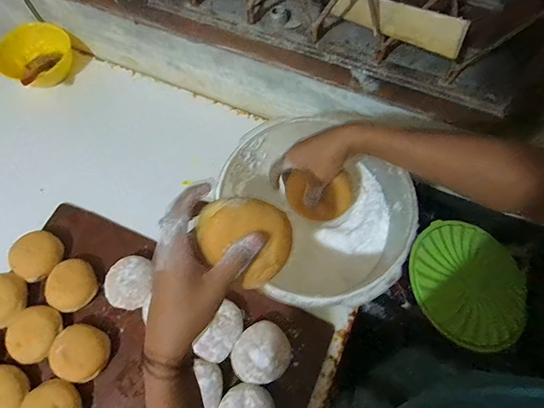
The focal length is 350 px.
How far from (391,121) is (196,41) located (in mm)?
385

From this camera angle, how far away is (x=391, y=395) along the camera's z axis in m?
0.492

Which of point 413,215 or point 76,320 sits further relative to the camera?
point 76,320

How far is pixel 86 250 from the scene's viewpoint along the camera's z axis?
26.01 inches

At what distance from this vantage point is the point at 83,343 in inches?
22.07

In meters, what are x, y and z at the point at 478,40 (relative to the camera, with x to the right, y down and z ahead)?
(0.314, -0.248, 0.534)

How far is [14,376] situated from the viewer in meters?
0.561

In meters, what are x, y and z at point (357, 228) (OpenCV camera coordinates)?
(0.127, 0.036, 0.522)

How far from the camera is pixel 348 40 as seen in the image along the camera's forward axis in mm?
567

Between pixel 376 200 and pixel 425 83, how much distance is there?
0.198 meters

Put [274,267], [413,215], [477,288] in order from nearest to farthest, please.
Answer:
[274,267], [413,215], [477,288]

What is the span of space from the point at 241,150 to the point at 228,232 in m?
0.199

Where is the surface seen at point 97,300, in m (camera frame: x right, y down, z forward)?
(-0.307, 0.169, 0.620)

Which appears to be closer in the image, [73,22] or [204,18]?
[204,18]

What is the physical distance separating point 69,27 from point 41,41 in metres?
0.088

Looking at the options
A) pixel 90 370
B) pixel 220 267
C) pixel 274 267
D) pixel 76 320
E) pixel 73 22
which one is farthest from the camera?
pixel 73 22

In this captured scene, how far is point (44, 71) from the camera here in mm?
791

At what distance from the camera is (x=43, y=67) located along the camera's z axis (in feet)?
2.588

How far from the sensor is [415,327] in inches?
25.73

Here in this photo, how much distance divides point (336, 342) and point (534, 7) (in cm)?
54.8

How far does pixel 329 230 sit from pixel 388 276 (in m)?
0.146

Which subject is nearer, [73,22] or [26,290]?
[26,290]

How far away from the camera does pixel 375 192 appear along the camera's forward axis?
50.9 cm
